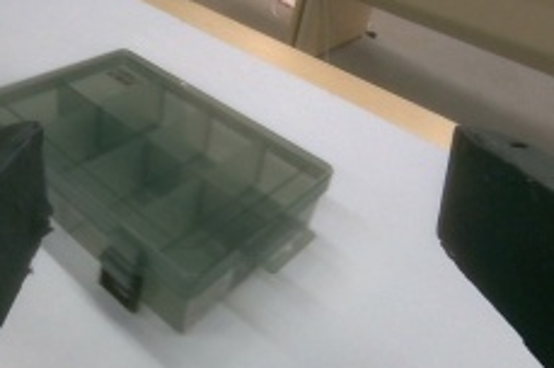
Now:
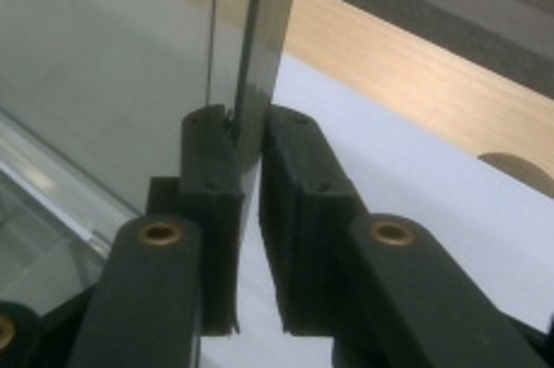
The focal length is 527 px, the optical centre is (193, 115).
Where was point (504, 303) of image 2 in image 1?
hidden
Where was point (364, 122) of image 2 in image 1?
[399, 133]
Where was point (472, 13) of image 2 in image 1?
hidden
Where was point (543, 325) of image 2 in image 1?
hidden
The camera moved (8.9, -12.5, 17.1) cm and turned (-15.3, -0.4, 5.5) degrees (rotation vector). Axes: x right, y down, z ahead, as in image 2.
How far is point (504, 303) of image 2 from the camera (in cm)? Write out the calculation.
Match in image 1: hidden, so can't triangulate
Depth by eye ≈ 20.6 cm
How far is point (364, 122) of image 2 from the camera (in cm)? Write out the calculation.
Match in image 1: (399, 133)
Lens distortion: small
Corrected for the turn = (399, 133) rotated by (15.3, 0.4, -5.5) degrees = (404, -31)
Disparity in y = -31 − 122 = -153 px
Pixels from centre = -31 − 115 = -146 px
Depth = (focal length × move down − pixels from centre × move ahead) / disparity = (527 × (-12.5) − (-146) × 17.1) / (-153) = (-6587.5 − (-2496.6)) / (-153) = -4090.9 / (-153) = 26.7 cm
